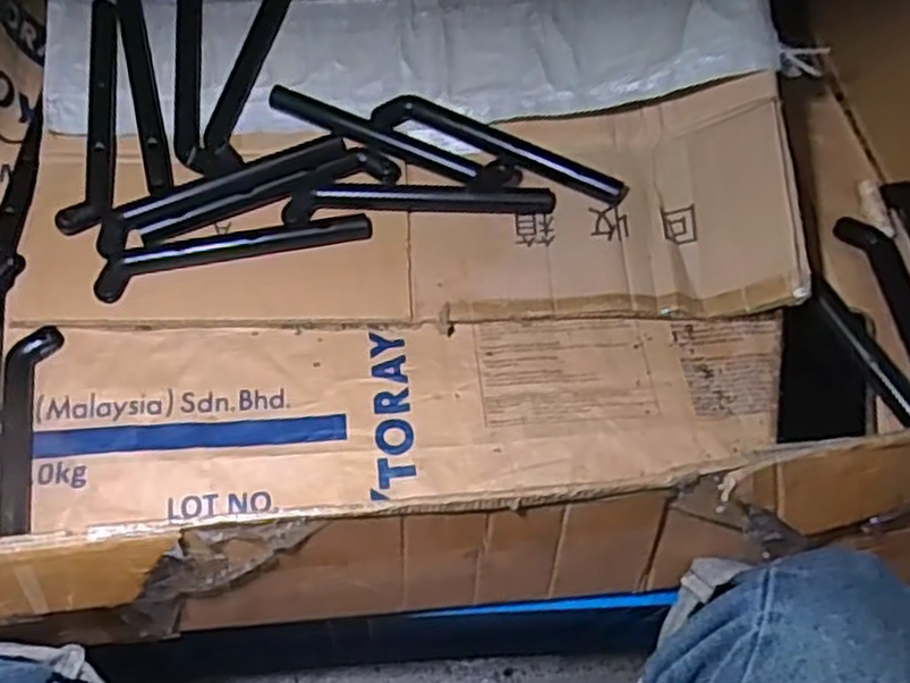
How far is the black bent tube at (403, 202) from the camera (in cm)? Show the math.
Endpoints: (285, 205), (555, 195)
Physical size ≈ 25.0 cm
Apparent size = √((555 − 285)² + (205 − 195)²) = 270 px
Focal length ≈ 820 px
Distance = focal length × physical size / apparent size = 820 × 25.0 / 270 = 75.9 cm
